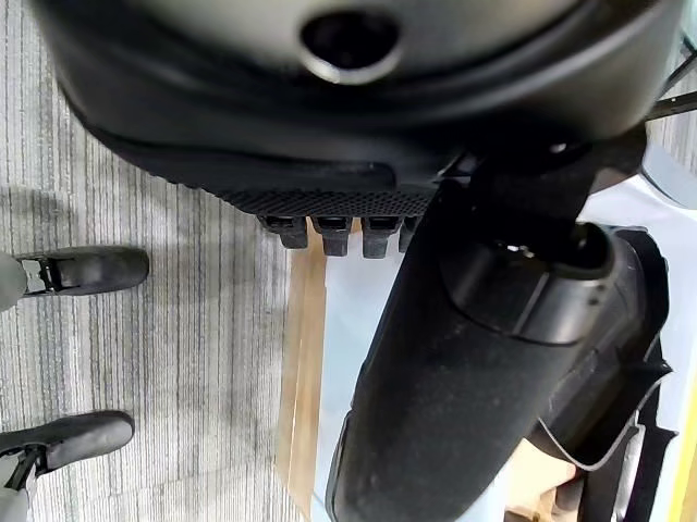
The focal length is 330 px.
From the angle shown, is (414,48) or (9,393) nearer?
(414,48)

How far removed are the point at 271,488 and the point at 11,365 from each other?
467 millimetres

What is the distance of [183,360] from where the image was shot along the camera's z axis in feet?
1.802

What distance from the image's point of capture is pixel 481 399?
6.7 cm

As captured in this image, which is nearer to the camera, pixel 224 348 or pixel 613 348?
pixel 613 348

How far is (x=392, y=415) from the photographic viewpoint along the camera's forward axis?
0.076 m

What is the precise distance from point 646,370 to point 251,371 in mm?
562

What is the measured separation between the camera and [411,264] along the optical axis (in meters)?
0.073

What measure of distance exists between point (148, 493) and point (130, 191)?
1.616 ft

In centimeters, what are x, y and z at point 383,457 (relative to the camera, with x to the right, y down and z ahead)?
(0.5, 4.4, 8.0)

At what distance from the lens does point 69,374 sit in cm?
48.7

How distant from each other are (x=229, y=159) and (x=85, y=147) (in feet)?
1.892

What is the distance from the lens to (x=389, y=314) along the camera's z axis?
0.079 metres

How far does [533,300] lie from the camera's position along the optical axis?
58 mm

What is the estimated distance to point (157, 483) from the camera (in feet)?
1.814

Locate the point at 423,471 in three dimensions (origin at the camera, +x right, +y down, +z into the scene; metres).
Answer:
(0.014, 0.047, 0.078)

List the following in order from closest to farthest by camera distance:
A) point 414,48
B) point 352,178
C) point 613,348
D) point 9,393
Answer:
1. point 414,48
2. point 352,178
3. point 613,348
4. point 9,393

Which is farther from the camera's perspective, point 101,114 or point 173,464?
point 173,464

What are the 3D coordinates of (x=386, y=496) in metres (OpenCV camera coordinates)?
(0.006, 0.056, 0.084)

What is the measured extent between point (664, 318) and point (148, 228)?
67.5 centimetres

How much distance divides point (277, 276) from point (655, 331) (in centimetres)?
53.1

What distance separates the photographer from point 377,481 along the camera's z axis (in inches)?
3.29

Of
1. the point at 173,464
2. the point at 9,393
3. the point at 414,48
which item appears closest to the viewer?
the point at 414,48
